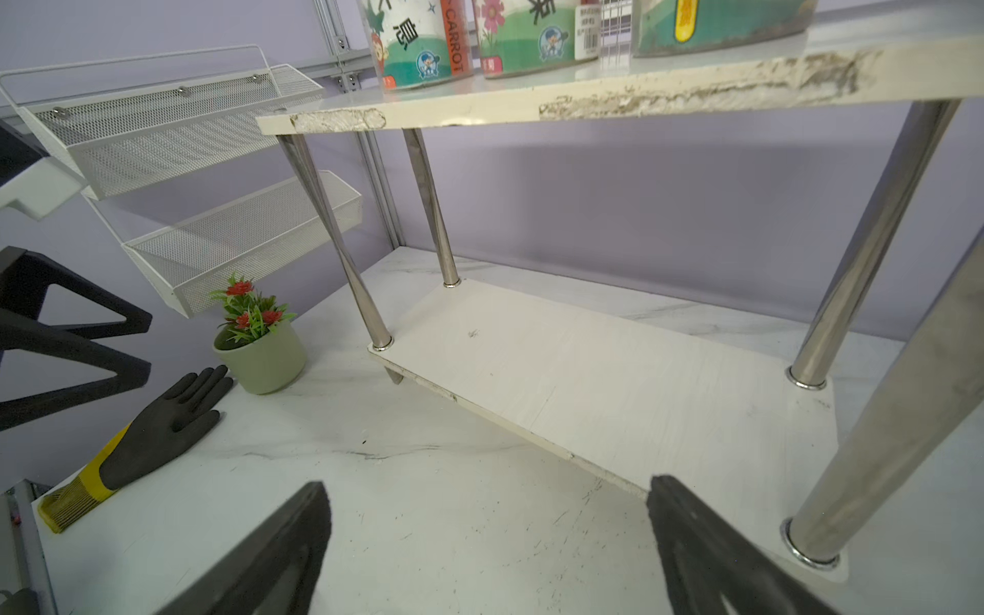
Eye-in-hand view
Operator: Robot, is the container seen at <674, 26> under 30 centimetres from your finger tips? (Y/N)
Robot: Y
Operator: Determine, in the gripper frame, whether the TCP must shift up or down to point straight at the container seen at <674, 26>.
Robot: up
